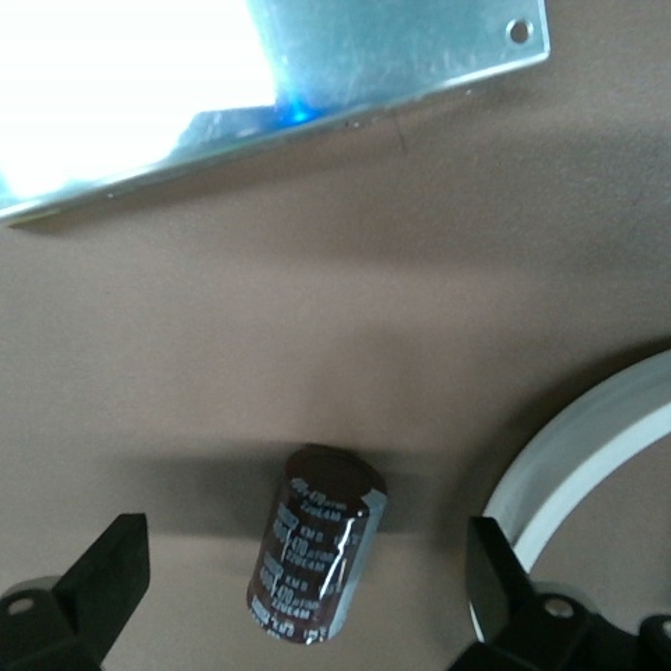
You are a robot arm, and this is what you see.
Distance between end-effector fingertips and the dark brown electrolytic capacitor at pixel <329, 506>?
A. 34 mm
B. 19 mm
A
